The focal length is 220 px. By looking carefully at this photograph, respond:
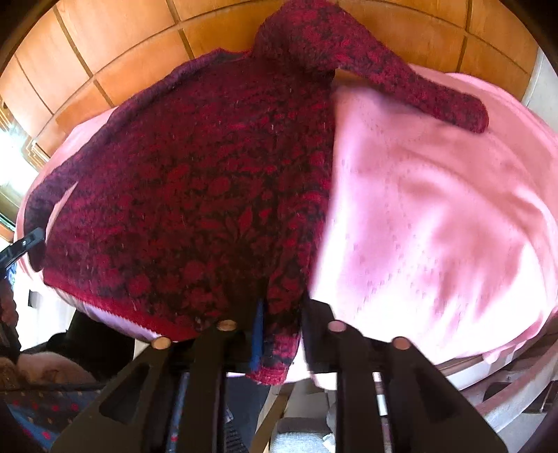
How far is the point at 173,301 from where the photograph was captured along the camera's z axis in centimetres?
13.4

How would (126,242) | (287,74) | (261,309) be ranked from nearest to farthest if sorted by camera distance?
(261,309) < (126,242) < (287,74)

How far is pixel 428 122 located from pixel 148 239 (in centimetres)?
32.1

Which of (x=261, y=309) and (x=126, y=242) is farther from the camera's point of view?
(x=126, y=242)

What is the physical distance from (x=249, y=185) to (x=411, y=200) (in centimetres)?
12.7

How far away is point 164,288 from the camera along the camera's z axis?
0.139 m

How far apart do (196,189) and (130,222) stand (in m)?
0.075

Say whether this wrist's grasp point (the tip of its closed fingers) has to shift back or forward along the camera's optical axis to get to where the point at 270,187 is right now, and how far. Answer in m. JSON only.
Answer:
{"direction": "forward", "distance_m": 0.033}

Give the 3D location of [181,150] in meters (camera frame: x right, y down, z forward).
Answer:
(-0.107, -0.091, 0.206)

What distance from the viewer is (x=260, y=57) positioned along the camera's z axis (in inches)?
12.53

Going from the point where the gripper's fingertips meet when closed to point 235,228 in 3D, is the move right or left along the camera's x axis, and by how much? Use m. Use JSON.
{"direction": "left", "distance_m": 0.033}

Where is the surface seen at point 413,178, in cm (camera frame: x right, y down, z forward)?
(10.9, -4.5, 14.9)

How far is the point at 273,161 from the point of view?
0.572ft

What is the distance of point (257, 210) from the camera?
156 millimetres

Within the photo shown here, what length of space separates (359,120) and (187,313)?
0.231 metres

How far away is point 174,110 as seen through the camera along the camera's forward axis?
25.4cm

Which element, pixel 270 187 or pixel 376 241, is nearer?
pixel 376 241

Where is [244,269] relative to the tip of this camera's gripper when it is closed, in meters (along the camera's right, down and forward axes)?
(-0.024, -0.014, 0.009)

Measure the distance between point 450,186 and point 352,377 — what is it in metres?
0.175

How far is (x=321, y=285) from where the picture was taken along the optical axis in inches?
4.85

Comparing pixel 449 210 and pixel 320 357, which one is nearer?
pixel 320 357

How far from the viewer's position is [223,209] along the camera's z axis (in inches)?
6.38

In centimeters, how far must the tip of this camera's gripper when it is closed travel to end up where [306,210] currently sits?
5.3

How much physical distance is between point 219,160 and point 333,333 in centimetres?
17.3

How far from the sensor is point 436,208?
0.135 meters

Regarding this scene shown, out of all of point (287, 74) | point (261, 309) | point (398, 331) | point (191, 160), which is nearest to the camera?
point (261, 309)

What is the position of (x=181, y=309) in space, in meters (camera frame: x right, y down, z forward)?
(-0.067, 0.051, 0.131)
